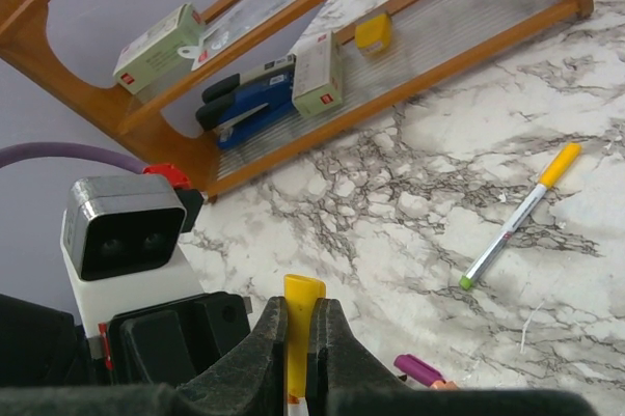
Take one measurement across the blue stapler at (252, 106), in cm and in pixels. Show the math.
Physical size ≈ 6.3 cm
Edges: (240, 86), (265, 127)
Size in the image = √((265 - 240)² + (127 - 86)²) = 48 px
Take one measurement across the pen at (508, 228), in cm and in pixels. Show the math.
Physical size ≈ 14.7 cm
Edges: (462, 287), (576, 144)
Size in the image = √((576 - 462)² + (287 - 144)²) = 183 px
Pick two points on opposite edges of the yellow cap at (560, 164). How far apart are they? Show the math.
Physical size ≈ 4.2 cm
Edges: (544, 184), (577, 144)
Size in the image = √((577 - 544)² + (184 - 144)²) = 52 px
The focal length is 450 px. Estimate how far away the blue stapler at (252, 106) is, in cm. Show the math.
Depth = focal length · physical size / size in the image = 450 · 6.3 / 48 = 59.1 cm
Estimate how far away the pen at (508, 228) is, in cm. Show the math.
Depth = focal length · physical size / size in the image = 450 · 14.7 / 183 = 36.1 cm
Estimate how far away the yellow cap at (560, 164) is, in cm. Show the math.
Depth = focal length · physical size / size in the image = 450 · 4.2 / 52 = 36.3 cm
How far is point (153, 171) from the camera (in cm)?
20.8
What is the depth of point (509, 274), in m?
0.345
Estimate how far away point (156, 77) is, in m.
0.525
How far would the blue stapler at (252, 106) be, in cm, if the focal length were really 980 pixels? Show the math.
Depth = focal length · physical size / size in the image = 980 · 6.3 / 48 = 128.6 cm
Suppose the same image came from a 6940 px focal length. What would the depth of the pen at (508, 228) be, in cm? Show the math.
Depth = focal length · physical size / size in the image = 6940 · 14.7 / 183 = 557.5 cm
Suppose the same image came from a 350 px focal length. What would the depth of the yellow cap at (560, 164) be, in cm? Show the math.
Depth = focal length · physical size / size in the image = 350 · 4.2 / 52 = 28.3 cm
